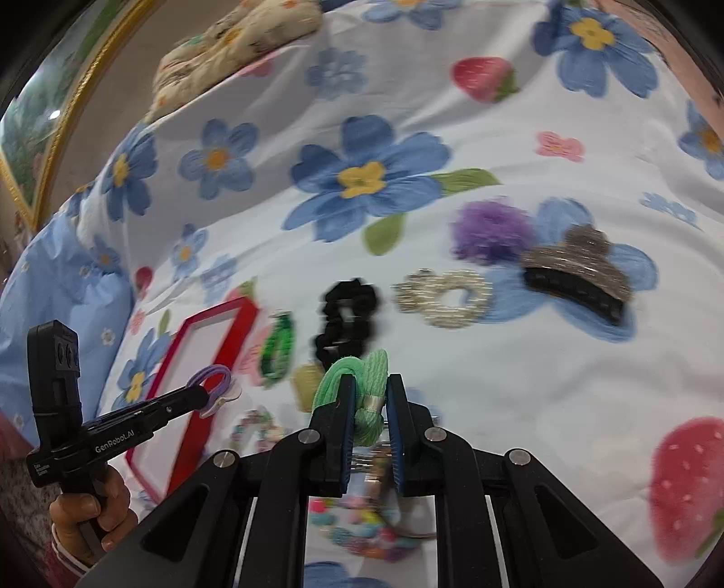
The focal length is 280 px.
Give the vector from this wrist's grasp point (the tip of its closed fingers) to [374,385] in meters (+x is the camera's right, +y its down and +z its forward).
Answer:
(0.002, -0.004, -0.013)

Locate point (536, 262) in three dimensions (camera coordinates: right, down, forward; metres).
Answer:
(0.124, -0.035, 0.176)

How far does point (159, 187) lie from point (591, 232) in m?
0.717

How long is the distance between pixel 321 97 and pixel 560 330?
19.41 inches

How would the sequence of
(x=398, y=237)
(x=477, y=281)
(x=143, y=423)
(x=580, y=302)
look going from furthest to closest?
1. (x=398, y=237)
2. (x=477, y=281)
3. (x=580, y=302)
4. (x=143, y=423)

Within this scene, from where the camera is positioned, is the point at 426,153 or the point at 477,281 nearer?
the point at 477,281

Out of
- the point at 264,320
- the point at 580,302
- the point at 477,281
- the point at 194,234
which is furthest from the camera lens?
the point at 194,234

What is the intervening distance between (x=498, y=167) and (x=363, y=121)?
0.797ft

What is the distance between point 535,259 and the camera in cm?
17.7

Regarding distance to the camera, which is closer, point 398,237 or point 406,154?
point 398,237

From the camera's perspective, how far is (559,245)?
17.1 cm

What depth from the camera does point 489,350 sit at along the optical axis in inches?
6.99

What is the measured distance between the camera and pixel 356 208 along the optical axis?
37.8 cm

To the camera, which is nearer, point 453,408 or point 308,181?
point 453,408

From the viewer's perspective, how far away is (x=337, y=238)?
352 millimetres

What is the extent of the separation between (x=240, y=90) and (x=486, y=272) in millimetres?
516

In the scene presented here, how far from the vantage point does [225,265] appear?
465mm

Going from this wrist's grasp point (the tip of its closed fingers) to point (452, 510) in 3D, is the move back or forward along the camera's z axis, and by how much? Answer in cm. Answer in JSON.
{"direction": "back", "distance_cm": 8.2}

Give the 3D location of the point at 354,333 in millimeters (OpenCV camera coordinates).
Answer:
(-11, 19, 224)

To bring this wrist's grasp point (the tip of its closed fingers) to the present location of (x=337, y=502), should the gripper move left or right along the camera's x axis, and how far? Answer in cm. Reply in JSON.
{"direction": "left", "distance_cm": 2.1}

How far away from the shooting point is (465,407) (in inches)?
6.44

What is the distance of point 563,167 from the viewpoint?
258 millimetres

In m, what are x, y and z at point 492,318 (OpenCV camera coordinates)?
(0.091, 0.006, 0.191)

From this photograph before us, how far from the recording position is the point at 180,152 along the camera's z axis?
0.402 m

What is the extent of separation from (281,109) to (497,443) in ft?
1.820

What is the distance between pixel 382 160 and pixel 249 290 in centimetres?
29.0

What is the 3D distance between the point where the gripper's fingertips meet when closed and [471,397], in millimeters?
78
